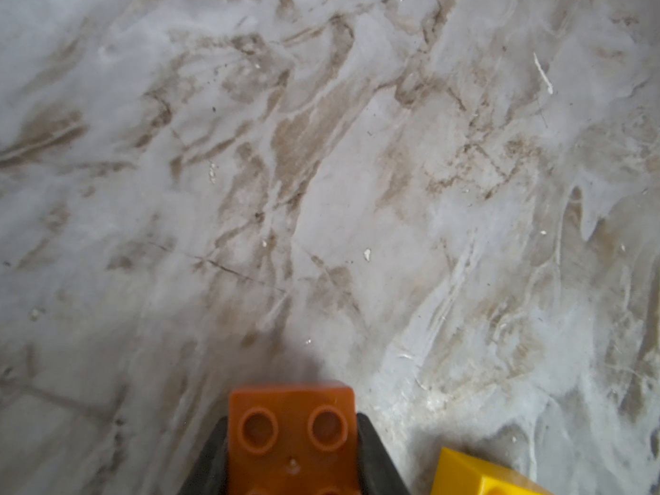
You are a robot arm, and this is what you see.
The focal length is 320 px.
Find the distance between the spot at pixel <402, 342> and the camera. 116 mm
What's the distance from my viewpoint to the spot at pixel <338, 181>? 116 mm
Verify: the spot at pixel <304, 248> has smaller depth from the camera than the spot at pixel <478, 100>. Reply YES or NO. YES
How far apart are the spot at pixel <304, 248> and the spot at pixel <338, 181> in real space, point to point? 26 mm
In this picture, how far from the camera is the spot at pixel <87, 428>? 83 mm
What's the as-the-crow-flies distance from the spot at pixel <402, 342> to the spot at pixel <193, 300>? 73 mm
